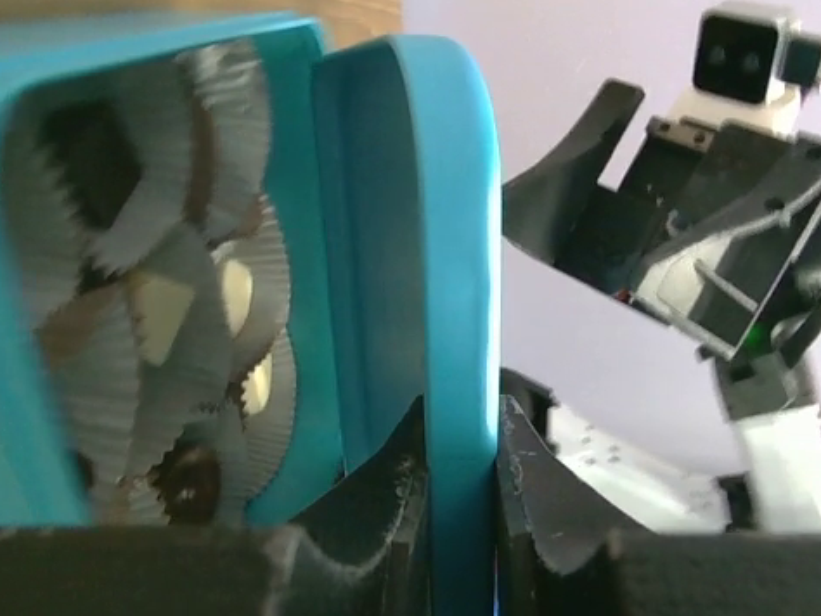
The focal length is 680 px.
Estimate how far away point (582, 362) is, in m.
0.86
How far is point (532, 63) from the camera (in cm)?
71.8
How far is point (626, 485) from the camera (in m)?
0.53
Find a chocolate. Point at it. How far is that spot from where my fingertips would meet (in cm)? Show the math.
Where the fingertips would meet: at (463, 411), depth: about 14.9 cm
Chocolate: at (87, 135), depth: about 18.0 cm
Ahead = object depth - fingertip depth = 18.0 - 14.9 = 3.1 cm
Right of the fingertips: about -10.1 cm
Down from the fingertips: about -7.0 cm
Distance = sqrt(ahead^2 + right^2 + down^2) = sqrt(3.1^2 + (-10.1)^2 + (-7.0)^2) = 12.7 cm
